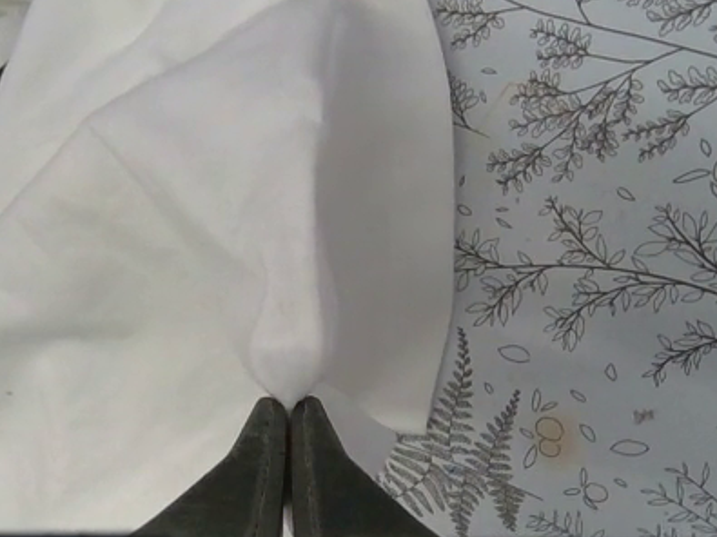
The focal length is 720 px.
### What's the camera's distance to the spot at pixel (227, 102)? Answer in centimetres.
Approximately 19.0 cm

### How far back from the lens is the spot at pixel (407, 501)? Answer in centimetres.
Approximately 26.0 cm

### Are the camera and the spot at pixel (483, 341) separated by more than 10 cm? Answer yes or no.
Yes

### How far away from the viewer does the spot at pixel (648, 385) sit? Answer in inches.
Approximately 8.7 in

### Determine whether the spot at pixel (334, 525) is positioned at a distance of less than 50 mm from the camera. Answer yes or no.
No

